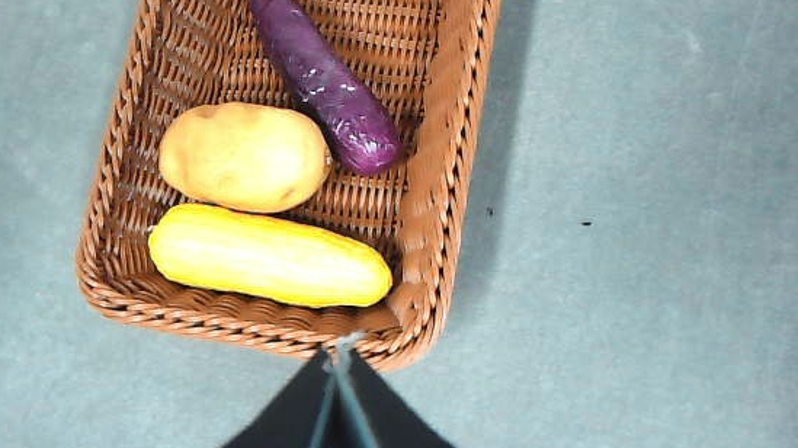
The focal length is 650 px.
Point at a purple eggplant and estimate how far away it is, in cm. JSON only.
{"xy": [364, 138], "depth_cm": 34.4}
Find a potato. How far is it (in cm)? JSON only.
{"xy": [250, 157], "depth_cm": 33.0}
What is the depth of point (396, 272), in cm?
35.8
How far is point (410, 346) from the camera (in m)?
0.307
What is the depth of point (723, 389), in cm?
34.5
